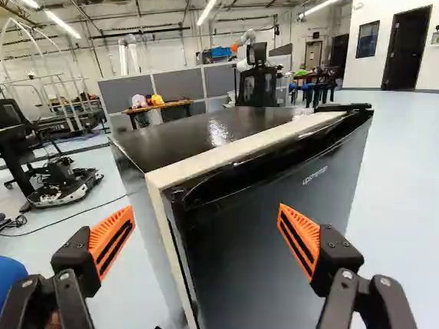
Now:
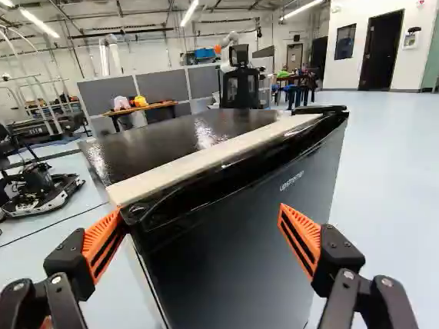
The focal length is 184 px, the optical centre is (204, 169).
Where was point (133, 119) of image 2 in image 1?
[149, 117]
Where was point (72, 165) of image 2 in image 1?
[91, 160]
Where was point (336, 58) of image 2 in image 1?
[357, 56]
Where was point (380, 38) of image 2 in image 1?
[406, 36]
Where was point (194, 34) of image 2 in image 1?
[211, 32]
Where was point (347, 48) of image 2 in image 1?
[369, 46]
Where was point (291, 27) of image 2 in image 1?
[310, 24]
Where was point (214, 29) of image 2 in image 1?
[230, 27]
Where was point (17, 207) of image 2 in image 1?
[41, 197]
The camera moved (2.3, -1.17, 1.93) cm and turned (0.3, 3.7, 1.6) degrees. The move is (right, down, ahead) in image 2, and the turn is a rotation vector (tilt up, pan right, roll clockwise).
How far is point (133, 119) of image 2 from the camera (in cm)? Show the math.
Match in image 1: (149, 117)
Lens distortion: small
Corrected for the turn = (149, 117) rotated by (-0.3, -3.7, -1.6) degrees = (134, 119)
Shift in x = 134 − 133 = 1 px, too small to triangulate
Depth by eye ≈ 309.6 cm
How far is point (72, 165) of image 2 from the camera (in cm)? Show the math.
Match in image 1: (91, 160)
Lens distortion: small
Corrected for the turn = (91, 160) rotated by (-0.3, -3.7, -1.6) degrees = (74, 164)
Shift in x = 74 − 72 = 2 px, too small to triangulate
Depth by eye ≈ 292.6 cm
